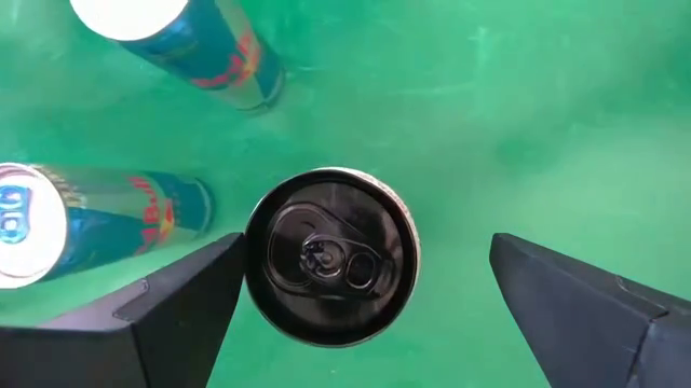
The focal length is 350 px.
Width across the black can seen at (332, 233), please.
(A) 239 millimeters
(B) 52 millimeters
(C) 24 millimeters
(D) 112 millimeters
B
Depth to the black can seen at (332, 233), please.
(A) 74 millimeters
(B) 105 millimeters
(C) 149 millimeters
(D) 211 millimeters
B
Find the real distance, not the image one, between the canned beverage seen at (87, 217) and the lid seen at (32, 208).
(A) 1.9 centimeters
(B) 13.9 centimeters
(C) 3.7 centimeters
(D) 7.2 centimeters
A
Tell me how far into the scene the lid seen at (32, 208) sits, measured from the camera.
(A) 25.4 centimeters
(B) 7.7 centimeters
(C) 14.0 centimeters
C
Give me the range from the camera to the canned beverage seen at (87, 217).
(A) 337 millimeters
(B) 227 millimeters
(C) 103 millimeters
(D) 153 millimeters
D
